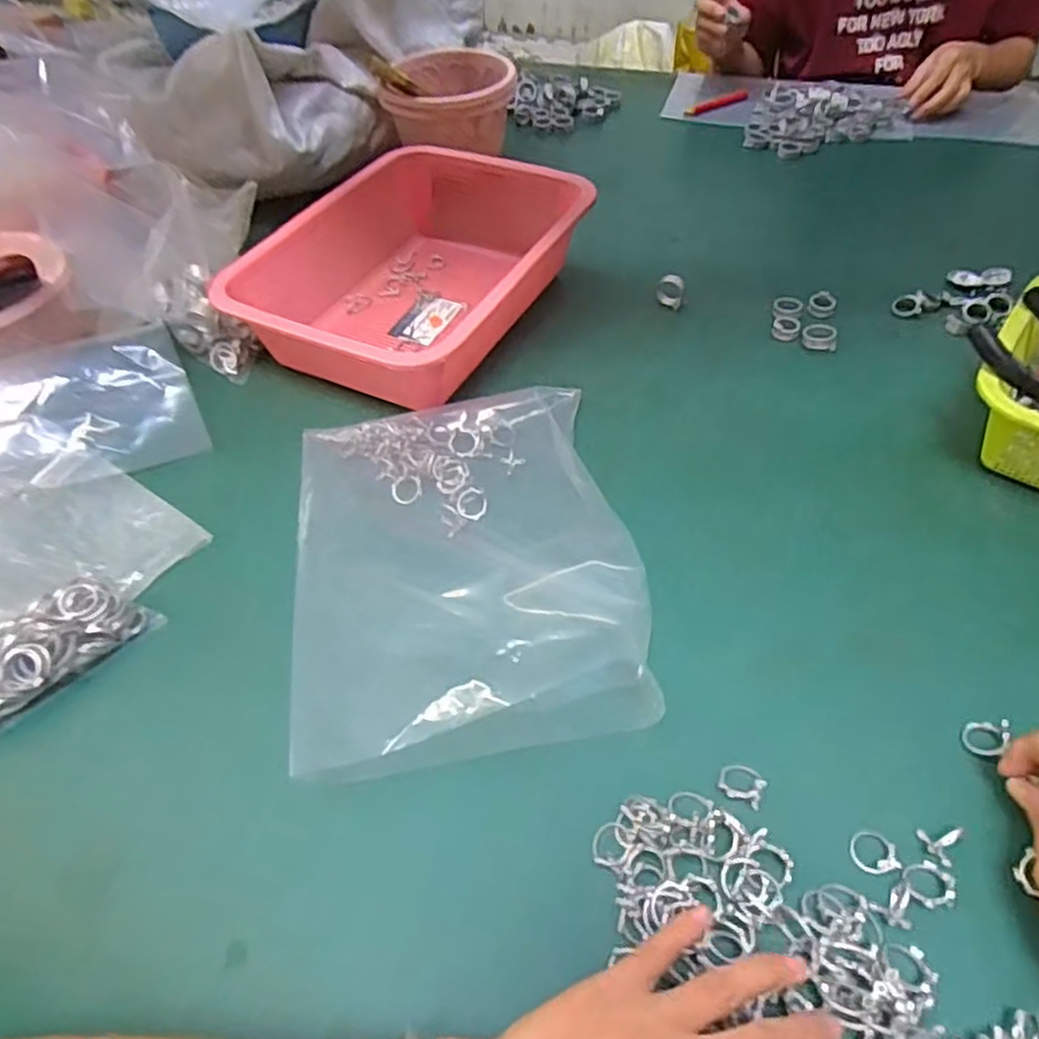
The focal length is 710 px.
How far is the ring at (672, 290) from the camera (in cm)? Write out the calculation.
Edge pixels: (671, 273), (671, 311)
Physical size ≈ 3.4 cm
Apparent size = 311 - 273 = 38 px
Depth = focal length · physical size / apparent size = 710 · 3.4 / 38 = 63.5 cm
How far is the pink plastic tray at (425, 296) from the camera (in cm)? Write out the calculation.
Edge pixels: (210, 300), (594, 187)
Physical size ≈ 35.2 cm
Apparent size = √((594 - 210)² + (300 - 187)²) = 400 px
Depth = focal length · physical size / apparent size = 710 · 35.2 / 400 = 62.5 cm
